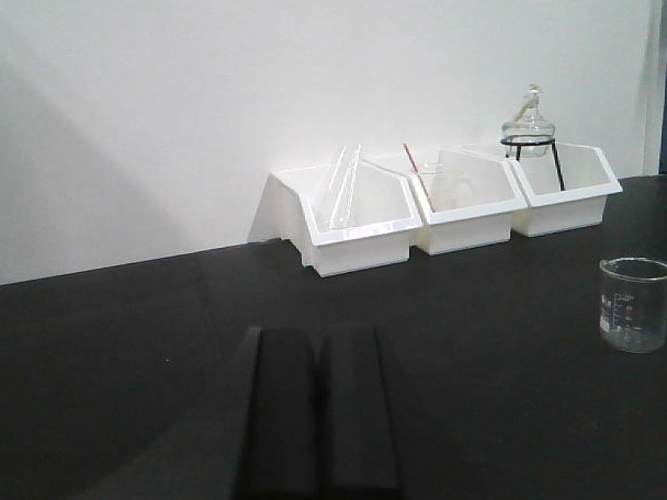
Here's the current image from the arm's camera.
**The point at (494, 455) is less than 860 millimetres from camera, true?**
yes

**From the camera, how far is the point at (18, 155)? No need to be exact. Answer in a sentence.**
I'd estimate 743 millimetres.

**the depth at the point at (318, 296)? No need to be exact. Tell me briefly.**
Maybe 657 millimetres.

